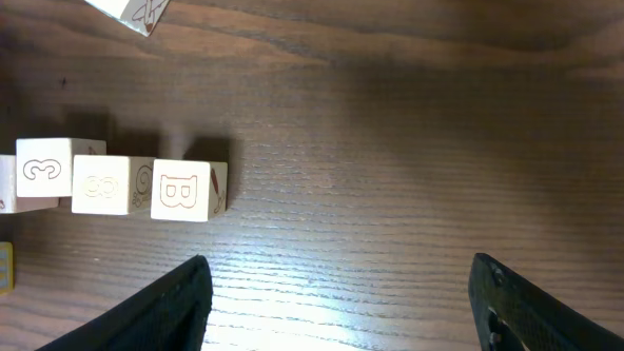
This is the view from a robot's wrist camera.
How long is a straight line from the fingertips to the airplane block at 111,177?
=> Roughly 14.2 centimetres.
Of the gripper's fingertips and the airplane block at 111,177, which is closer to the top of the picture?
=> The airplane block at 111,177.
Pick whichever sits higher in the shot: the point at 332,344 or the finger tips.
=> The finger tips.
